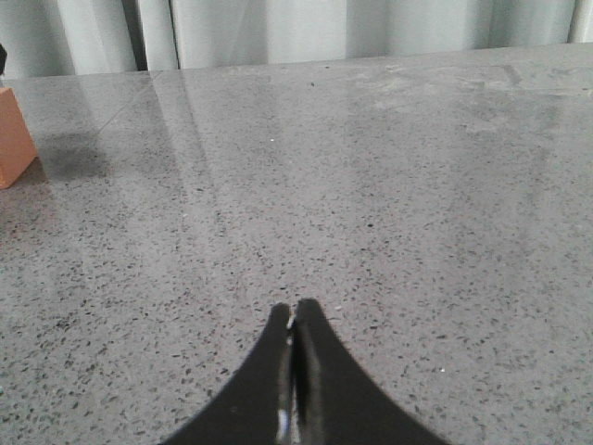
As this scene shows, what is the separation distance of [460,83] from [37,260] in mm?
440

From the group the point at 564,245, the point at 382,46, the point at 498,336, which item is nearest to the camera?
the point at 498,336

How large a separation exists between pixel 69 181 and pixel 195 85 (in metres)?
0.253

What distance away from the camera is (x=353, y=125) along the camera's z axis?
420 millimetres

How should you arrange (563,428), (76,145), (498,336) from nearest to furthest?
1. (563,428)
2. (498,336)
3. (76,145)

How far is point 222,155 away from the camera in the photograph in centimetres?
38.1

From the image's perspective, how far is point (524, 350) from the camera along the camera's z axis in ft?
0.617

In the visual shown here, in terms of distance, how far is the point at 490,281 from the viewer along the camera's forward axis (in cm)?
22.5

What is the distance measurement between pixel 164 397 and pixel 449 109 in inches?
14.43

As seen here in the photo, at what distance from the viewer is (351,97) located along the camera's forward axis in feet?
1.609

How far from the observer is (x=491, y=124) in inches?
15.67

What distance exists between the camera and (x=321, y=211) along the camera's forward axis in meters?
0.292

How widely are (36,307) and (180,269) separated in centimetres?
7.2

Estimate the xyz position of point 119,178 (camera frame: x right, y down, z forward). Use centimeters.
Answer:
(-13.5, -2.6, 35.5)

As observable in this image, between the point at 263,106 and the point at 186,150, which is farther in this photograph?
the point at 263,106

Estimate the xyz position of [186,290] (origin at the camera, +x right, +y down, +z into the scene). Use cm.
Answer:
(-5.5, 4.0, 23.5)

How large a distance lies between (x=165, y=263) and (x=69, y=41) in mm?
525

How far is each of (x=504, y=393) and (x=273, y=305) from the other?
0.103 meters

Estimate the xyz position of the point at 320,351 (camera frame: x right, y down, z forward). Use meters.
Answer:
(0.005, 0.027, 0.087)

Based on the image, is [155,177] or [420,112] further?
[420,112]

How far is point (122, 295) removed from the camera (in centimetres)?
23.5

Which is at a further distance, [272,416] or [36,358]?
[36,358]

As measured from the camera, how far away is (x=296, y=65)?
0.622 m
